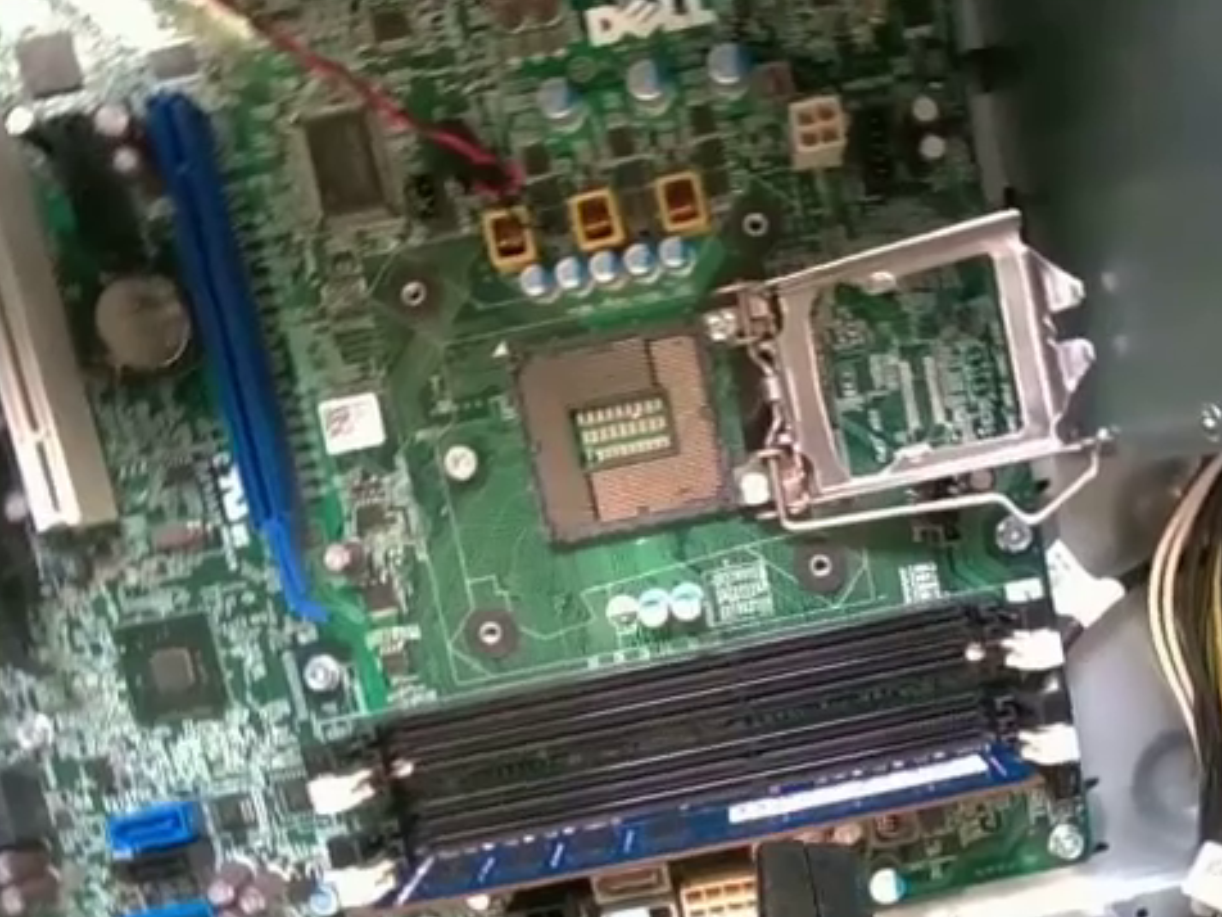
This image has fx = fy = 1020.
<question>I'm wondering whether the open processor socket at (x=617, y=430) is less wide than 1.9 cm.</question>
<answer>no</answer>
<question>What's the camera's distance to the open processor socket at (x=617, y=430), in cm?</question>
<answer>22 cm</answer>
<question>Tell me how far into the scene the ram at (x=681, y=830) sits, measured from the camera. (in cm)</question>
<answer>21 cm</answer>
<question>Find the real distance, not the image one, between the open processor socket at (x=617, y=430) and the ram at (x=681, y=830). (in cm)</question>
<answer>9 cm</answer>
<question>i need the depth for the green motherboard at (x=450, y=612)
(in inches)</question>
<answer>9 in</answer>
